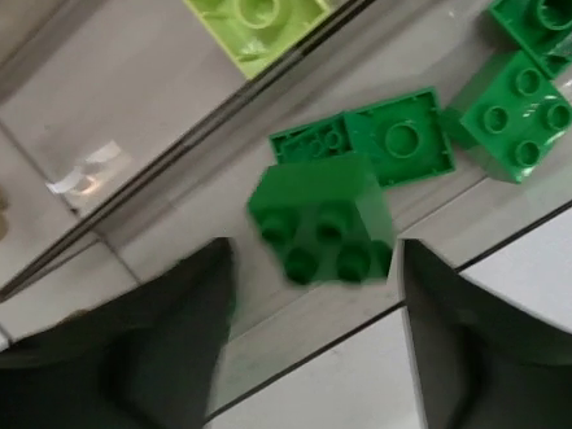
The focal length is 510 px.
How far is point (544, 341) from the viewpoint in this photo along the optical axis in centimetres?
7.0

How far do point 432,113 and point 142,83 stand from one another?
0.386 feet

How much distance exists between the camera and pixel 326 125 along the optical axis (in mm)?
178

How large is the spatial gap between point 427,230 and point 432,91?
2.35 inches

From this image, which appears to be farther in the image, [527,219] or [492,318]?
[527,219]

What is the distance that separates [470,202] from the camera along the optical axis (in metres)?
0.196

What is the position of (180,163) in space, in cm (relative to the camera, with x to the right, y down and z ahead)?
(-4.4, -2.2, 21.9)

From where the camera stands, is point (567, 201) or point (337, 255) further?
point (567, 201)

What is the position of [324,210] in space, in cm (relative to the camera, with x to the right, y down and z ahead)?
(1.1, -0.1, 13.8)

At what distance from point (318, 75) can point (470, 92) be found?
5.8 centimetres

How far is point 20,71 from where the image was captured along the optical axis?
0.222 metres

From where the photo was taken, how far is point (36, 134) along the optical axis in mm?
230

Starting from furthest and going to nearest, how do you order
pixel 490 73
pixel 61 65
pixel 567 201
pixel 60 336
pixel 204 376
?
pixel 61 65, pixel 567 201, pixel 490 73, pixel 204 376, pixel 60 336

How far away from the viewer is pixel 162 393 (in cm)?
9.8

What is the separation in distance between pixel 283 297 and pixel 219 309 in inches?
3.57

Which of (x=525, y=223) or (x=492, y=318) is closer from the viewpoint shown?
(x=492, y=318)

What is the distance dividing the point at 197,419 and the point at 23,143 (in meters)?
0.168

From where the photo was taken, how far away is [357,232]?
13.8 cm

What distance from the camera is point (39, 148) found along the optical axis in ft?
0.762

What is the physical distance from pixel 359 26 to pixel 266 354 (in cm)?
15.1

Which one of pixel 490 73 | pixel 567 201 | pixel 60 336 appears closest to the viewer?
pixel 60 336

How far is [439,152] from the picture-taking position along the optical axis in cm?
17.8

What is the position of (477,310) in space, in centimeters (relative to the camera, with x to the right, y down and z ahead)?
(3.4, 1.7, 8.7)
